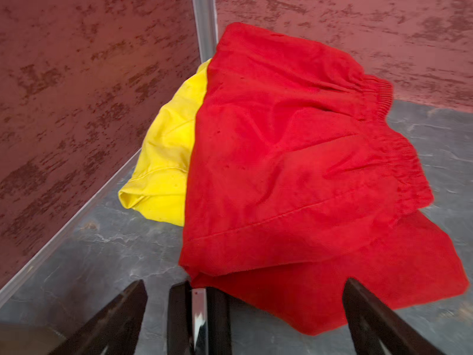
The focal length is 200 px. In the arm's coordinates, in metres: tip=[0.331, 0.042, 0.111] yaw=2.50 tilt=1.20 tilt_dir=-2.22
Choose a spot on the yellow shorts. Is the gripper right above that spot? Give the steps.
Yellow shorts: at (165, 160)
Going straight down, the gripper lands at: (240, 326)
Offset right in the image ≈ -0.088 m
Offset up in the image ≈ 0.144 m
Image right, in the arm's axes = (cos(yaw), sin(yaw)) = (cos(2.50), sin(2.50)) = (-0.801, 0.598)
Image up, in the arm's axes = (-sin(yaw), cos(yaw)) = (-0.598, -0.801)
Move = offset right · image right + offset up · image up = -0.088 · (-0.801, 0.598) + 0.144 · (-0.598, -0.801) = (-0.016, -0.168) m
Target = tip + move = (0.331, 0.042) + (-0.016, -0.168) = (0.315, -0.126) m
Distance to move = √((-0.016)² + (-0.168)²) = 0.169 m
Lined up (within 0.02 m)? 0.169 ≥ 0.02, so no
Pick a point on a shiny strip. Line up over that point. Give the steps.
Shiny strip: at (199, 316)
Going straight down, the gripper lands at: (240, 326)
Offset right in the image ≈ -0.032 m
Offset up in the image ≈ 0.002 m
Image right, in the arm's axes = (cos(yaw), sin(yaw)) = (cos(2.50), sin(2.50)) = (-0.801, 0.598)
Image up, in the arm's axes = (-sin(yaw), cos(yaw)) = (-0.598, -0.801)
Move = offset right · image right + offset up · image up = -0.032 · (-0.801, 0.598) + 0.002 · (-0.598, -0.801) = (0.024, -0.021) m
Target = tip + move = (0.331, 0.042) + (0.024, -0.021) = (0.355, 0.021) m
Distance to move = √(0.024² + (-0.021)²) = 0.032 m
Already lined up (within 0.02 m)? 0.032 ≥ 0.02, so no
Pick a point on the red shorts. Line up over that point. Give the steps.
Red shorts: at (300, 169)
Going straight down, the gripper lands at: (240, 326)
Offset right in the image ≈ 0.053 m
Offset up in the image ≈ 0.099 m
Image right, in the arm's axes = (cos(yaw), sin(yaw)) = (cos(2.50), sin(2.50)) = (-0.801, 0.598)
Image up, in the arm's axes = (-sin(yaw), cos(yaw)) = (-0.598, -0.801)
Move = offset right · image right + offset up · image up = 0.053 · (-0.801, 0.598) + 0.099 · (-0.598, -0.801) = (-0.102, -0.048) m
Target = tip + move = (0.331, 0.042) + (-0.102, -0.048) = (0.229, -0.006) m
Distance to move = √((-0.102)² + (-0.048)²) = 0.113 m
Already lined up (within 0.02 m)? 0.113 ≥ 0.02, so no
